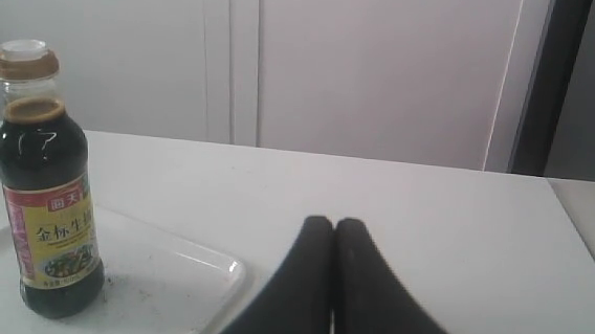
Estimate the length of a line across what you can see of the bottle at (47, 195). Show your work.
True size ~ 23.3 cm
Edge pixels: (27, 40), (64, 317)
Apparent size = sqrt((64 - 27)**2 + (317 - 40)**2) = 279 px
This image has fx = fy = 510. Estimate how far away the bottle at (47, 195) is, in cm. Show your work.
Depth = focal length * true size / apparent size = 510 * 23.3 / 279 = 42.6 cm
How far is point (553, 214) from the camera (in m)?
0.654
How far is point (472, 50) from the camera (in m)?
1.119
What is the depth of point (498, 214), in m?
0.644
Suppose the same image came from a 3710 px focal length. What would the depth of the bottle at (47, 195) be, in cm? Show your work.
Depth = focal length * true size / apparent size = 3710 * 23.3 / 279 = 309.8 cm
